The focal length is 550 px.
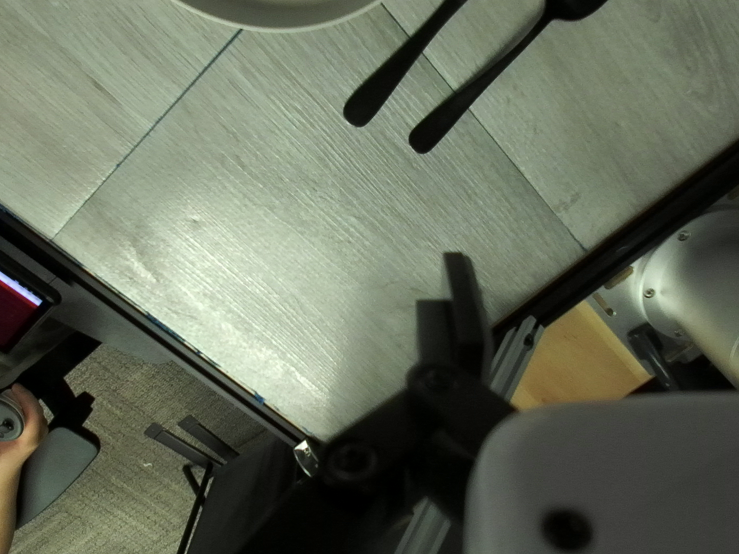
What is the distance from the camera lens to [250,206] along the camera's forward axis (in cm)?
43.7

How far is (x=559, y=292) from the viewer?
0.47 metres

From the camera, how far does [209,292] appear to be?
0.47 metres

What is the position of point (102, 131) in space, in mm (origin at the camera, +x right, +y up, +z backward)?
(-191, 105, -410)

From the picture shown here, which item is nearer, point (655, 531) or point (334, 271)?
point (655, 531)

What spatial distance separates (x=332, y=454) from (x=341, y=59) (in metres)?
0.34

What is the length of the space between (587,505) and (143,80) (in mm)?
409

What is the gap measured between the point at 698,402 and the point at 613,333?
453 mm

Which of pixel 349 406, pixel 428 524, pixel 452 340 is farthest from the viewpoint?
pixel 349 406

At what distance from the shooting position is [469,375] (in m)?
0.11

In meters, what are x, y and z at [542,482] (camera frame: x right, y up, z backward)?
(0.023, -0.027, -0.072)

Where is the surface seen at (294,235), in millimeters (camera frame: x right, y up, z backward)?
(-59, 33, -449)

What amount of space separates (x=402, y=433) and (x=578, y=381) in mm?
471

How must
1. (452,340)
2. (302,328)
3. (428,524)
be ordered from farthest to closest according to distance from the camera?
(302,328) > (428,524) > (452,340)

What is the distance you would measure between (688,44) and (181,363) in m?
0.48

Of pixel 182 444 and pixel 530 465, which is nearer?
pixel 530 465

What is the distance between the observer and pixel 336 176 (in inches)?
16.82

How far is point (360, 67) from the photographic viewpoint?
39.2 centimetres

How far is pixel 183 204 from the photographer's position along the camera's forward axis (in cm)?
43.6

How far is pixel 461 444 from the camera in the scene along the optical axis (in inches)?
3.83

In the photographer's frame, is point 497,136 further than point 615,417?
Yes

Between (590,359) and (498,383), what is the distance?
0.12 m

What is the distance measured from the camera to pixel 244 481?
155.5cm
